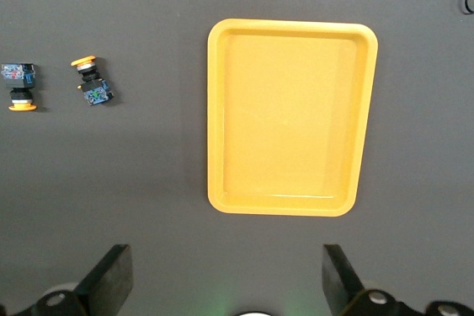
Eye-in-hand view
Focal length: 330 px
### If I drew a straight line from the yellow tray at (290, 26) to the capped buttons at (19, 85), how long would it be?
approximately 17.9 inches

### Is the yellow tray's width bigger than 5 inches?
yes

